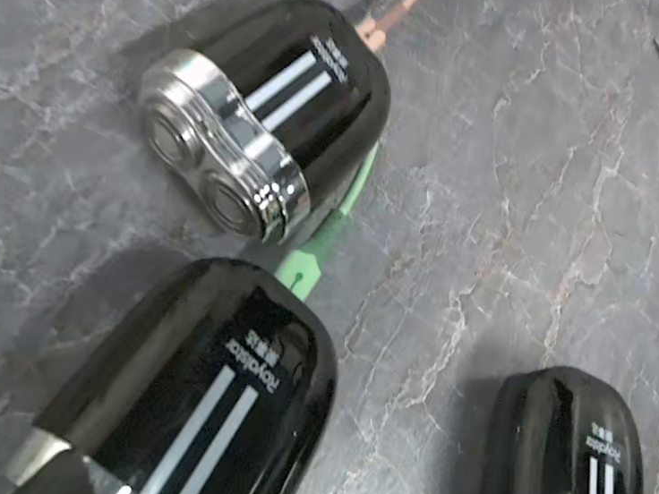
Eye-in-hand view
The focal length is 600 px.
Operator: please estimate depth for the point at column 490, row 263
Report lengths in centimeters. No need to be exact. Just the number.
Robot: 22
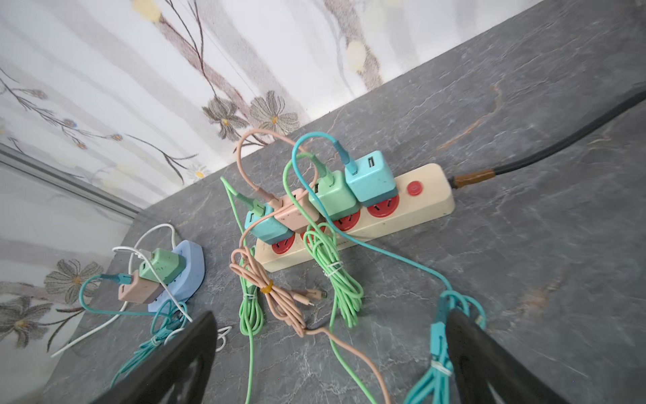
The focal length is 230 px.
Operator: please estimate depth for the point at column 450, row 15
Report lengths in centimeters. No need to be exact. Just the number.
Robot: 34
